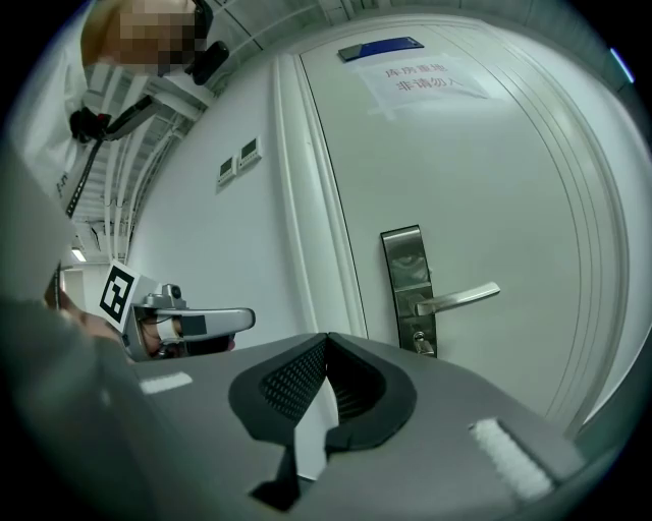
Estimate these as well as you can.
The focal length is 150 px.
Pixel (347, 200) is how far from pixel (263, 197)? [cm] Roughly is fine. 22cm
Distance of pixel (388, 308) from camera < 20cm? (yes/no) no
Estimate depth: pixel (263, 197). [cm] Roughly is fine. 36cm
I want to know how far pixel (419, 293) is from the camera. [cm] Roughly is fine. 24cm
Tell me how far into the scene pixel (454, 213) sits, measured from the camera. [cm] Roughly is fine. 22cm
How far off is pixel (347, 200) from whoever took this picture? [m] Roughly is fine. 0.29m
